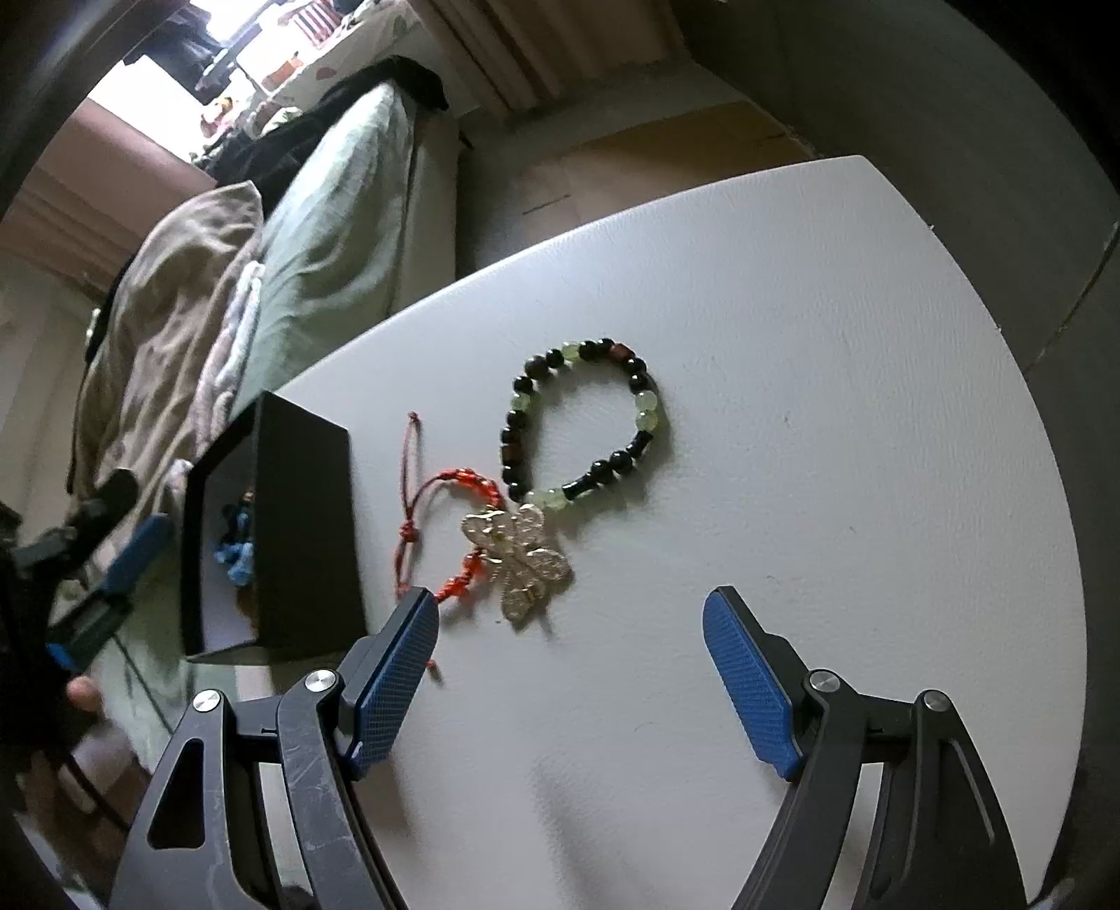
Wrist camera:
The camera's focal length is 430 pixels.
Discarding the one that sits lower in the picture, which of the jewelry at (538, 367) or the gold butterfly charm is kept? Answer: The jewelry
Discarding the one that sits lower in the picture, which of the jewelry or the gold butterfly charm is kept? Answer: The jewelry
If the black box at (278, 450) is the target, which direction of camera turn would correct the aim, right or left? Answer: Left
